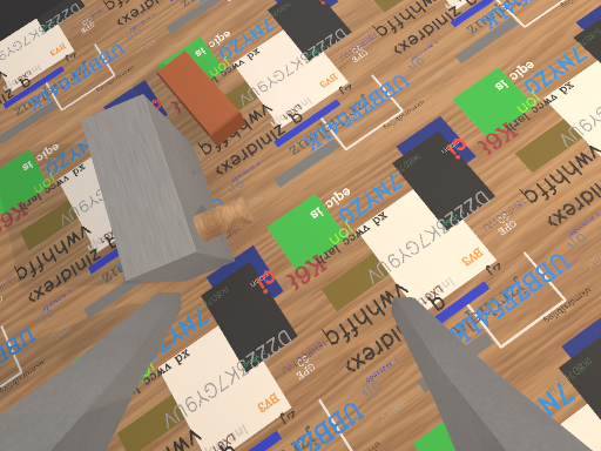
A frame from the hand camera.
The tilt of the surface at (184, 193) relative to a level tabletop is 90°.
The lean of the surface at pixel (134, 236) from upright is 90°.
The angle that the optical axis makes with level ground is 79°.
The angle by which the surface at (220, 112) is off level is 0°.
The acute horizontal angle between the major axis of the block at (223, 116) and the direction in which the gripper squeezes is 49°.
